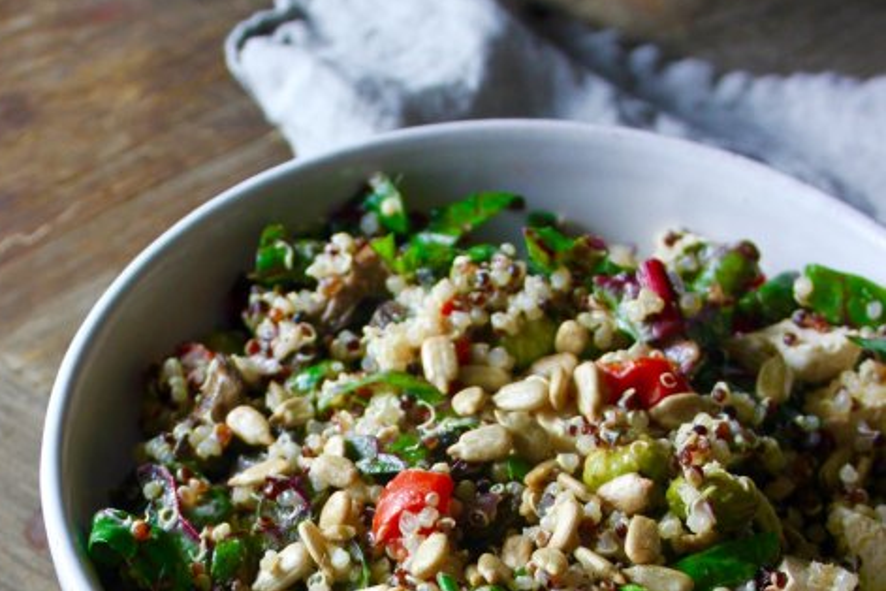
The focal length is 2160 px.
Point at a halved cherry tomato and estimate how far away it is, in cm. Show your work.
Location: (644, 381)
Opposite edges: (602, 379), (687, 383)
Apparent size = √((687 − 602)² + (383 − 379)²) = 85 px
Real size ≈ 2.1 cm
Distance = focal length × real size / apparent size = 2160 × 2.1 / 85 = 53.4 cm
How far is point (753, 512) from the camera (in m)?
0.501
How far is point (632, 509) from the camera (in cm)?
49.7
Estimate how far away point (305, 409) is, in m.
0.542
